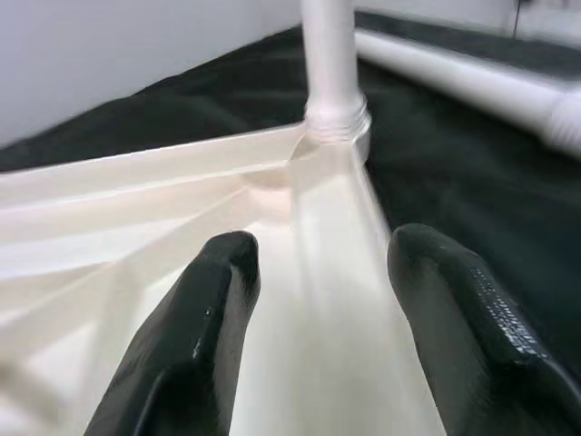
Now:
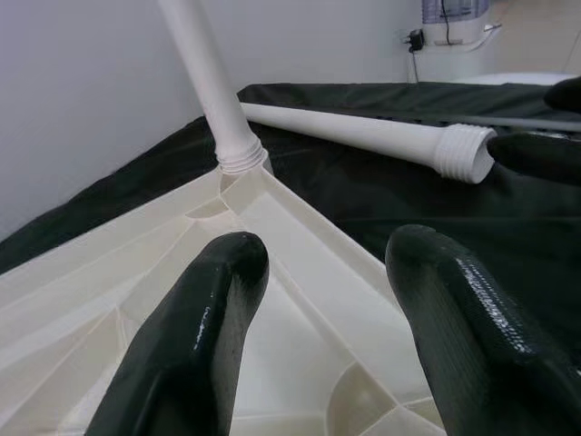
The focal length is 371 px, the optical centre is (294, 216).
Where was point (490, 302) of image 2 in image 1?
on the gripper
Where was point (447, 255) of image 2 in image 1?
on the gripper
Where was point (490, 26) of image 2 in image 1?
out of view
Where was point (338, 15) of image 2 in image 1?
out of view
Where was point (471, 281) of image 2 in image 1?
on the gripper
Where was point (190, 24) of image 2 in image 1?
out of view
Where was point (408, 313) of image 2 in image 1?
on the gripper
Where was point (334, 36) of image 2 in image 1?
out of view
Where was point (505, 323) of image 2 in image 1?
on the gripper
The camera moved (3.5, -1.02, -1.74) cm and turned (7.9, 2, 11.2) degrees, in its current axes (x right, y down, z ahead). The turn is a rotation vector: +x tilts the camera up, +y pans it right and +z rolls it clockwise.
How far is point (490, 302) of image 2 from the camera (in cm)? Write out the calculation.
Match in image 1: it moves with the camera, so can't triangulate
Estimated depth ≈ 6.2 cm
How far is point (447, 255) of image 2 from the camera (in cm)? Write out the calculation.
Match in image 1: it moves with the camera, so can't triangulate
Estimated depth ≈ 7.5 cm
